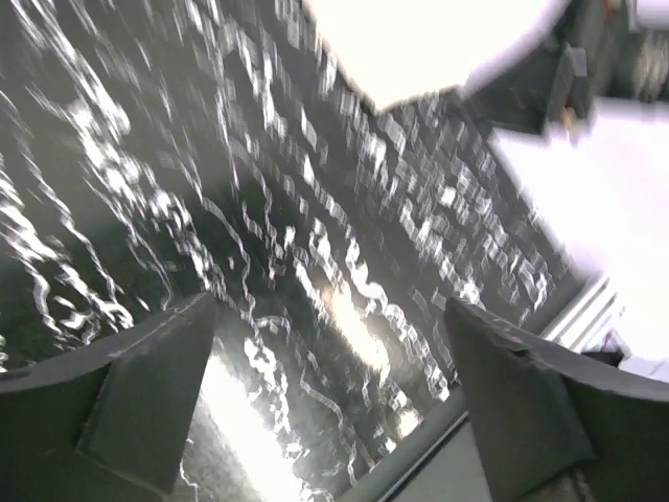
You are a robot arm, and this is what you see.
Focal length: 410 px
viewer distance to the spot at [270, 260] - 49.5 centimetres
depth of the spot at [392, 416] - 50.3 centimetres
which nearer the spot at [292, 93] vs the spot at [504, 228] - the spot at [292, 93]
